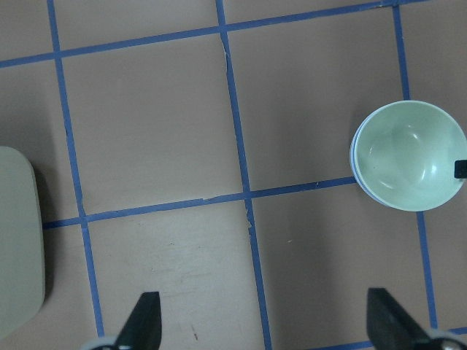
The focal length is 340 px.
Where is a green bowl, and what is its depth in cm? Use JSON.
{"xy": [407, 146], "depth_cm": 46.5}
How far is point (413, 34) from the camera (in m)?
0.47
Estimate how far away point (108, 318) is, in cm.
49.0
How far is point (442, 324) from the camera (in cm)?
48.2
